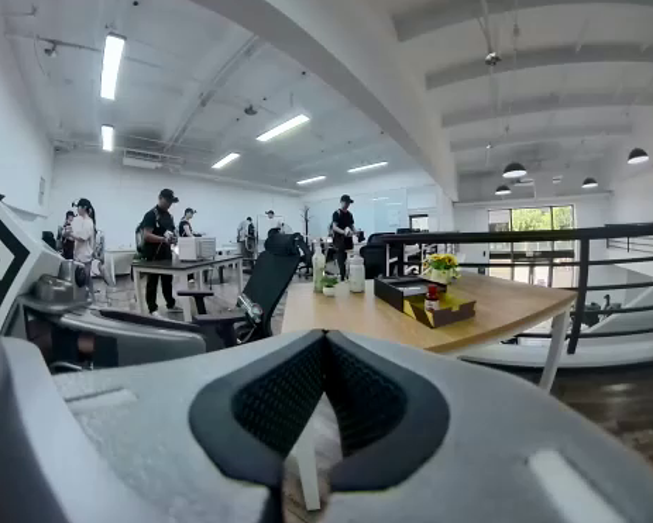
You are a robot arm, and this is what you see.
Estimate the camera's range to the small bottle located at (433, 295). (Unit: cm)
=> 65.8 cm
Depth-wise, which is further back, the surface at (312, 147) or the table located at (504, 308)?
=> the surface at (312, 147)
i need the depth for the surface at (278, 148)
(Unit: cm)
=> 529.1 cm
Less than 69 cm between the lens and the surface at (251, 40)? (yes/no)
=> no
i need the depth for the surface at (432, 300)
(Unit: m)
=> 0.658 m
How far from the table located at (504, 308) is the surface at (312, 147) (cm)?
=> 583.9 cm
